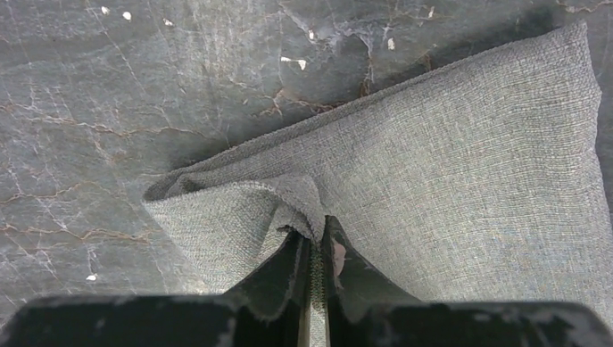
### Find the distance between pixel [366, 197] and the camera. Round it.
Approx. 16 cm

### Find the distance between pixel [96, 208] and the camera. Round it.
Approx. 17 cm

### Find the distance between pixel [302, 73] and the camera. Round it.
Approx. 14 cm

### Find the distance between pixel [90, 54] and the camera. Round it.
Approx. 14 cm

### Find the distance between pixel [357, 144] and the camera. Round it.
Approx. 14 cm

